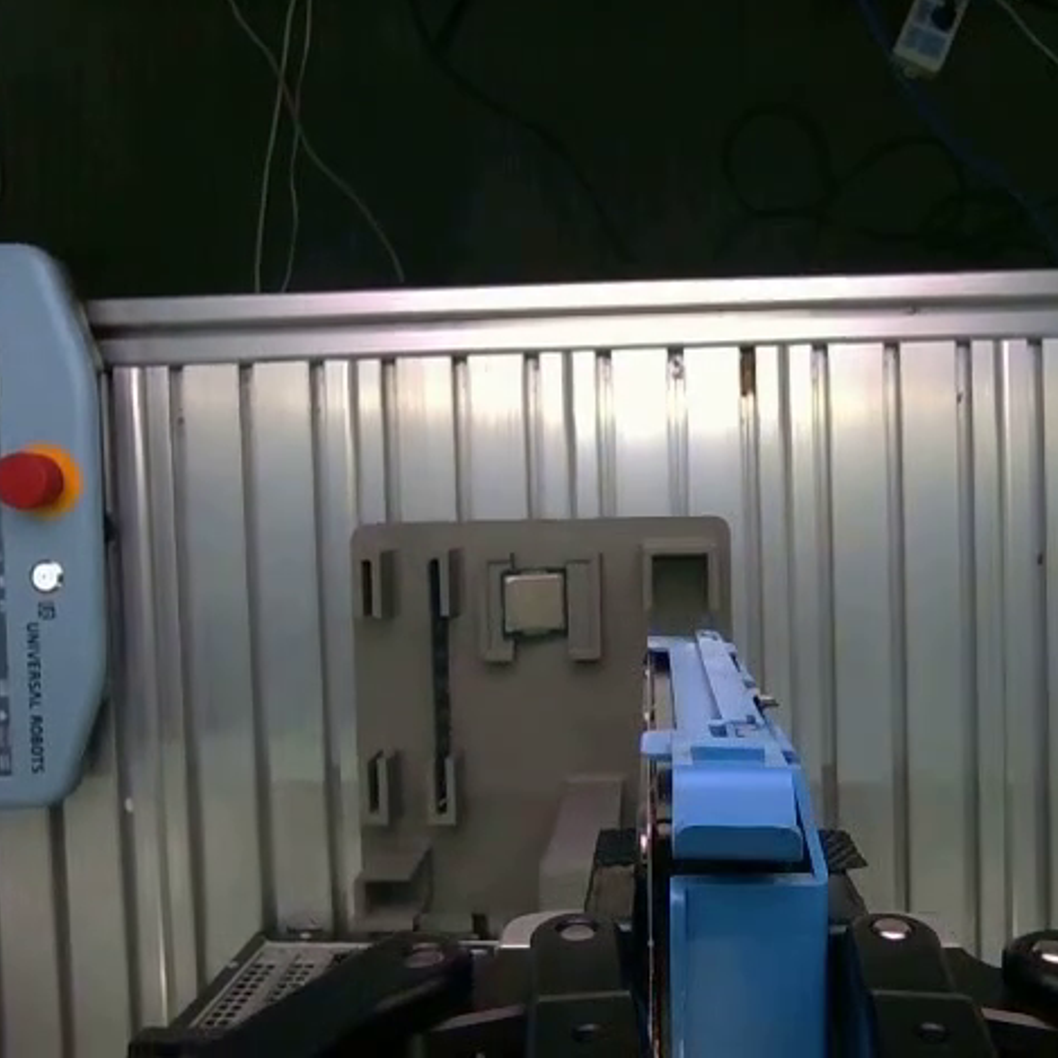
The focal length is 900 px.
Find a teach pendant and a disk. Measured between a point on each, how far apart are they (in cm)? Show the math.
Teach pendant: at (3, 540), depth ≈ 46.8 cm
Disk: at (727, 822), depth ≈ 12.5 cm
Offset across the image ≈ 35.8 cm
Depth offset = 46.8 - 12.5 = 34.3 cm
Straight-line distance = sqrt(offset across the image^2 + depth offset^2) = sqrt(35.8^2 + 34.3^2) = 49.6 cm
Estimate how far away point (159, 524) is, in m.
0.499
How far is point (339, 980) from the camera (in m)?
0.103
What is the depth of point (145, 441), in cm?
49.9
